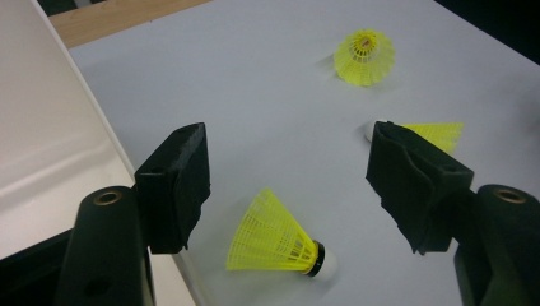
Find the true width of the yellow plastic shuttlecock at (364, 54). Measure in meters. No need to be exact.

Approximately 0.06 meters

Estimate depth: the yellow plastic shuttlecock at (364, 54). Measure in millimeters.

Approximately 331 millimeters

